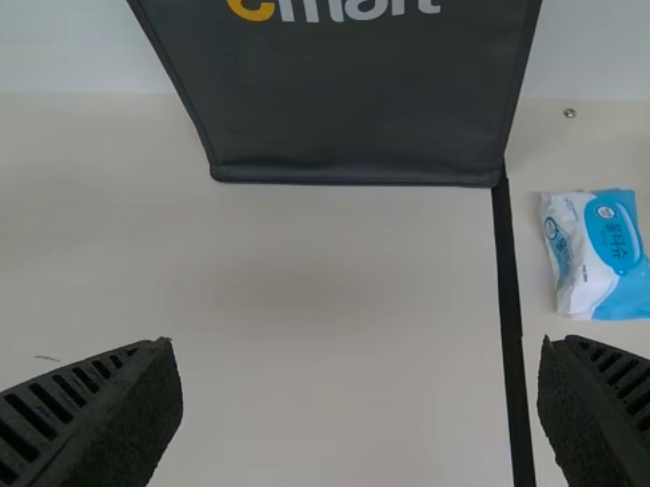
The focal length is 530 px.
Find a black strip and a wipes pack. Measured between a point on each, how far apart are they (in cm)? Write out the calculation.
Black strip: pixel (505, 239), depth ~ 51.5 cm
Wipes pack: pixel (607, 282), depth ~ 43.8 cm
Offset in the image plane ~ 8.5 cm
Depth offset = 51.5 - 43.8 = 7.7 cm
Straight-line distance = sqrt(offset in the image plane**2 + depth offset**2) = sqrt(8.5**2 + 7.7**2) = 11.5 cm
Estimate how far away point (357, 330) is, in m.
0.47
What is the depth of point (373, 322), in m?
0.48
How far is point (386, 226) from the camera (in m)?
0.52
